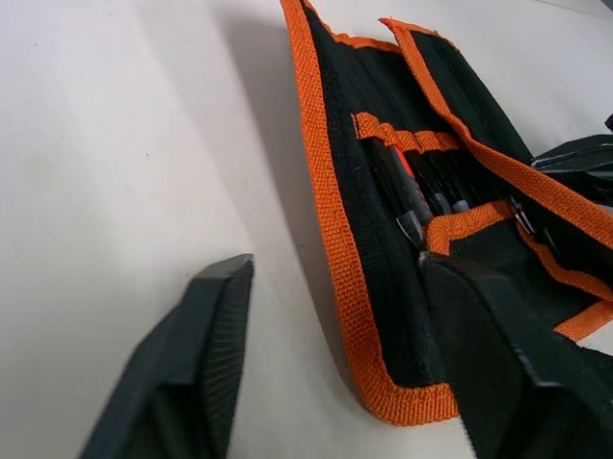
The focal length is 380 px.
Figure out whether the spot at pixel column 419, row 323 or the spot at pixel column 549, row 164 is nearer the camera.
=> I'd say the spot at pixel column 419, row 323.
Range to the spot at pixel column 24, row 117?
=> I'd estimate 10.1 cm.
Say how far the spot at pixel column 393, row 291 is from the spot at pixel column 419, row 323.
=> Approximately 1.1 cm.
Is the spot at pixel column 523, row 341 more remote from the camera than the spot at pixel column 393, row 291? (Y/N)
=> N.
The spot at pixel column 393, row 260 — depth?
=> 11.2 cm.
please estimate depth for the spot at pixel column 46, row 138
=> Somewhere near 10.1 cm.
